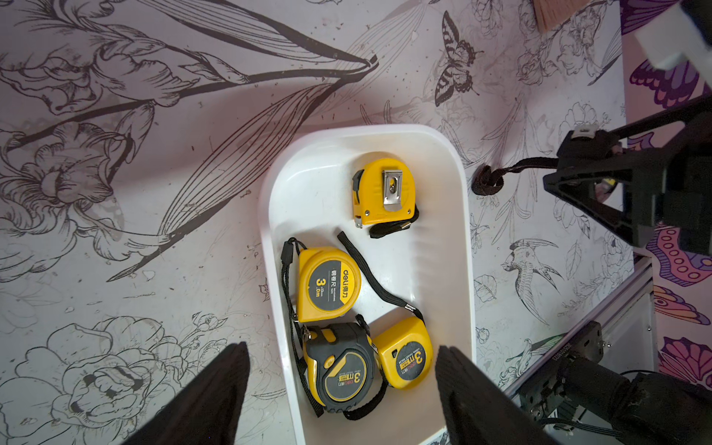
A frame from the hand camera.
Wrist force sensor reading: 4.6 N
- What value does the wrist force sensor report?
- The wrist force sensor reports 4.6 N.
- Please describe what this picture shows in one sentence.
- Four yellow and black tape measures lie in a white tray on a surface decorated with line drawings of flowers, a butterfly and a bird, with dark gripper fingers at the bottom edge.
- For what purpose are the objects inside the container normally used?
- Measuring lengths
- offset fingertips→the point at pixel (555,13), gripper frame, all three axes
Round it.
- Approximately 0.26 metres right, 0.16 metres up and 0.32 metres forward.
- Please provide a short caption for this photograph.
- Tape measures in a white tray
